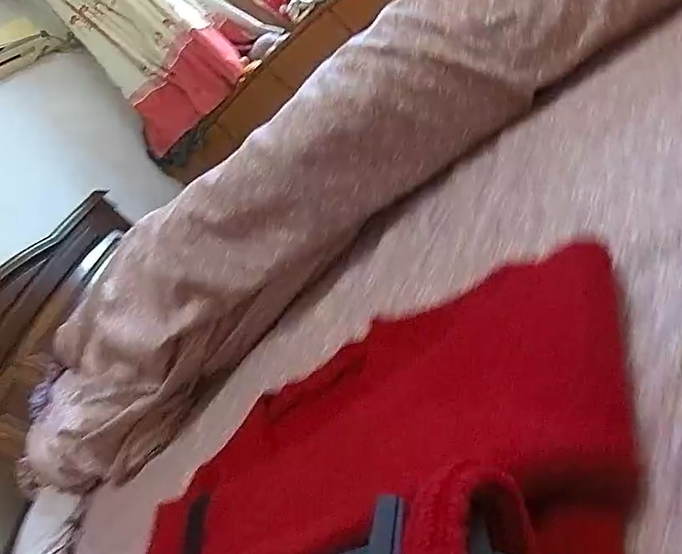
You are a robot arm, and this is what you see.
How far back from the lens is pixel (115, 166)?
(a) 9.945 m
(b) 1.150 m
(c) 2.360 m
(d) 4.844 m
c

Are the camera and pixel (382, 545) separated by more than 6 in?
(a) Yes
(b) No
b

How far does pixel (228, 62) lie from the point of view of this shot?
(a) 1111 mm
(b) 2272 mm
b

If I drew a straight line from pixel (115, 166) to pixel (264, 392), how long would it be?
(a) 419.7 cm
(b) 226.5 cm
b

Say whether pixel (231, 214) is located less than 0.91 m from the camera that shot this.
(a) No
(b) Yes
b

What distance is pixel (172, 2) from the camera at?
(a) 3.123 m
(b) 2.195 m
b

